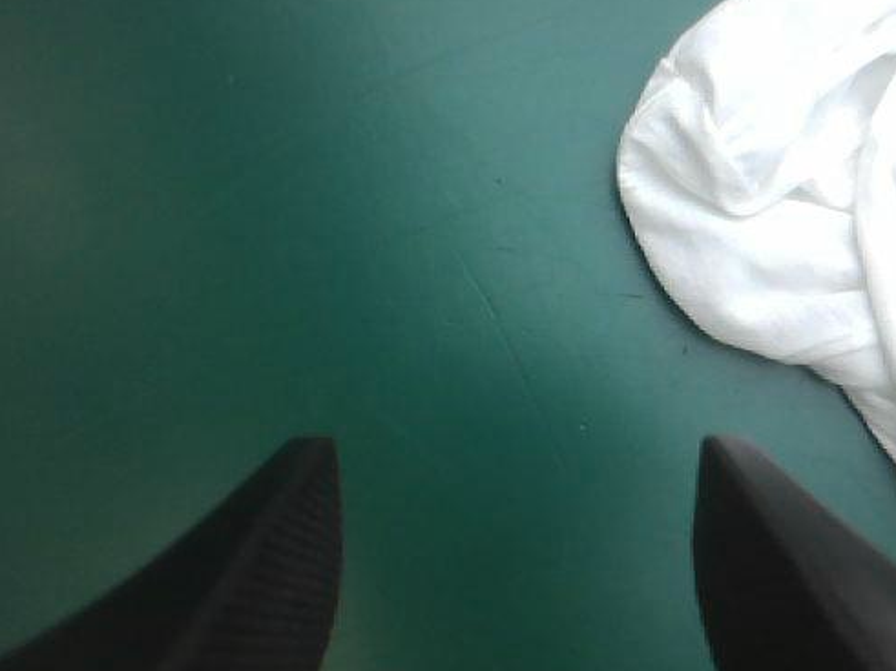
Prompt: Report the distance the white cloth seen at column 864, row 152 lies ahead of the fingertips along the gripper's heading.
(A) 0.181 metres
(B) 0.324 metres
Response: (A)

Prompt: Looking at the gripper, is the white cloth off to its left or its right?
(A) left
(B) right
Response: (B)

